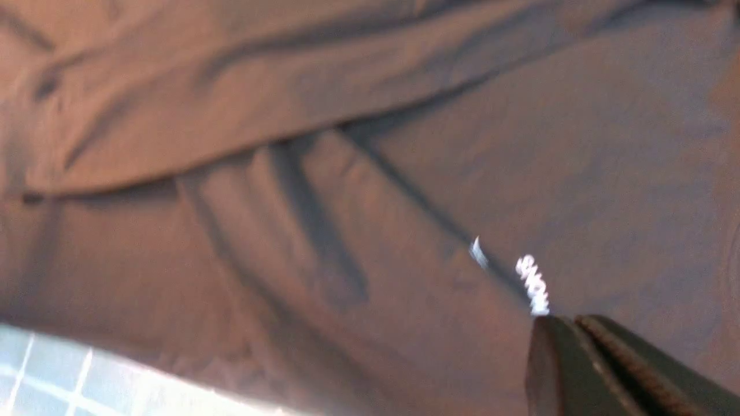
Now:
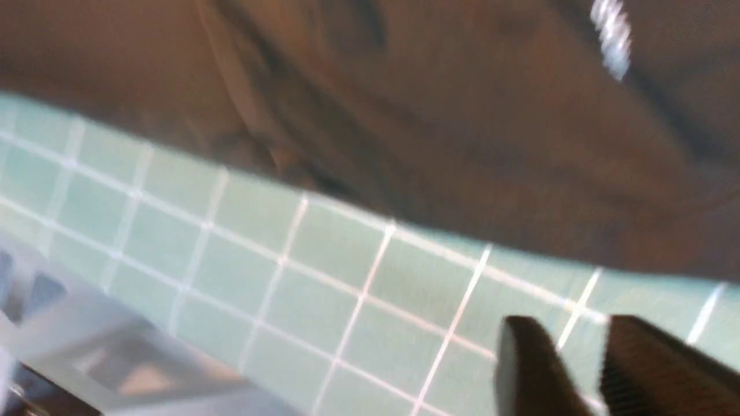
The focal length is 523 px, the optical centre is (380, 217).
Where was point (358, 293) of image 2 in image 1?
out of view
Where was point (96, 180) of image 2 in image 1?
out of view
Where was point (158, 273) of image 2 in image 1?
out of view
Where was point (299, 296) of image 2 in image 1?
out of view
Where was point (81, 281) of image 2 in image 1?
out of view
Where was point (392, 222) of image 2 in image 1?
out of view
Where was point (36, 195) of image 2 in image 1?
out of view
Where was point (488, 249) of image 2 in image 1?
out of view
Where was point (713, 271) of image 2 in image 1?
out of view
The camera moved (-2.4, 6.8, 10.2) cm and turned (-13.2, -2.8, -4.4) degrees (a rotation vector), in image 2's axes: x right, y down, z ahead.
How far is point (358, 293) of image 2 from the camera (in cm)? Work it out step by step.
Same point in image 1: out of view, so can't triangulate
Estimated depth ≈ 27.0 cm
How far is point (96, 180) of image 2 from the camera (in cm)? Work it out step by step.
Same point in image 1: out of view, so can't triangulate
Estimated depth ≈ 30.9 cm
